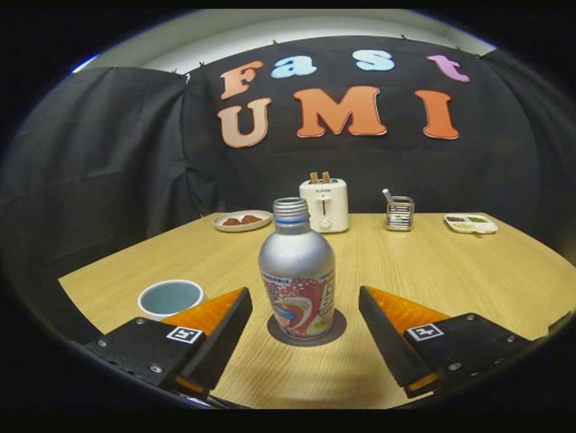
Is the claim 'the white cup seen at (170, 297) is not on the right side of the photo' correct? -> yes
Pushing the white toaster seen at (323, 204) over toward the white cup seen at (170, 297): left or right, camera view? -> left
